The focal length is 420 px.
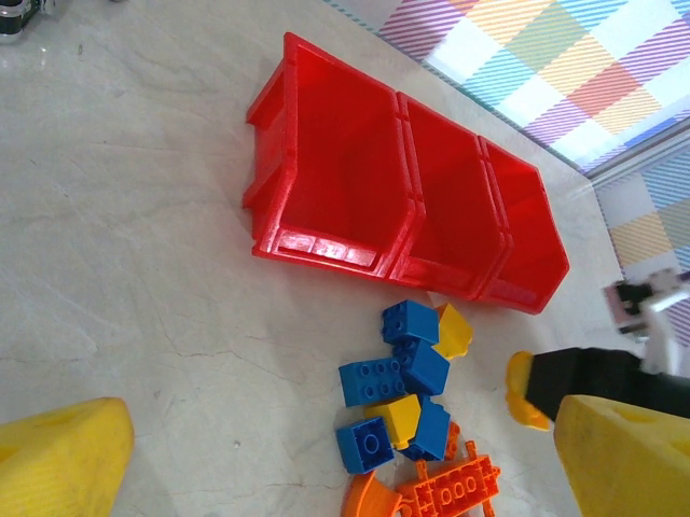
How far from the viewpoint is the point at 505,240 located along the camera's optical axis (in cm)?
41.3

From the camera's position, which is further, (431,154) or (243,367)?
(431,154)

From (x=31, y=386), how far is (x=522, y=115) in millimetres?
811

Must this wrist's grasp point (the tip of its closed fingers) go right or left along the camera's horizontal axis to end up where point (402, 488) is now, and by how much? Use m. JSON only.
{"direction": "right", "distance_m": 0.047}

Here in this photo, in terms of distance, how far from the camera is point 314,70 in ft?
1.208

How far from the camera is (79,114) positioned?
29.5 centimetres

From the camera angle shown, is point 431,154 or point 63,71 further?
point 431,154

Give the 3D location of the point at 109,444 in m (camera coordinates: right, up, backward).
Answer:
(-0.047, -0.037, -0.085)

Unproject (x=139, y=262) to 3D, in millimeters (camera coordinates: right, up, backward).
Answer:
(-133, -1, -281)

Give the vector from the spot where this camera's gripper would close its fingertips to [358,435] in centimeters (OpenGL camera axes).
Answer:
(1.4, -9.4, -21.7)

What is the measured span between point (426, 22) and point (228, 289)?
51.1 centimetres

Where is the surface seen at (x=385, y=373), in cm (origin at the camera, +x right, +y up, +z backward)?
(3.8, -9.1, -34.0)

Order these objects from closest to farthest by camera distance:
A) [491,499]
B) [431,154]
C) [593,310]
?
[491,499]
[431,154]
[593,310]

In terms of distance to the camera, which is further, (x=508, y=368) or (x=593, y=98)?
(x=593, y=98)

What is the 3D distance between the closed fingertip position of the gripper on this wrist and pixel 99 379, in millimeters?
207

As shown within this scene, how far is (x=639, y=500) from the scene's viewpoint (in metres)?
0.069

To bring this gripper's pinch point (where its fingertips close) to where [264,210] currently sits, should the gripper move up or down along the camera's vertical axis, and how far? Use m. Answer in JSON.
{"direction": "up", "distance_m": 0.071}

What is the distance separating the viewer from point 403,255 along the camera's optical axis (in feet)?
1.193

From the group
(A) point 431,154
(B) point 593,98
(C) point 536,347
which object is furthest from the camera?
(B) point 593,98

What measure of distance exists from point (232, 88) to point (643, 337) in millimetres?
412

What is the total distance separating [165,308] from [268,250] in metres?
0.080

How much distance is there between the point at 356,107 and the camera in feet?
1.339

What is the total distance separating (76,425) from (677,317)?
3.085ft

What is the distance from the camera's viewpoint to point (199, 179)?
0.333m

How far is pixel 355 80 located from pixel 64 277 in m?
0.283

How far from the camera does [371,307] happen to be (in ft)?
1.268

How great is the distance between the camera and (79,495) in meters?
0.076
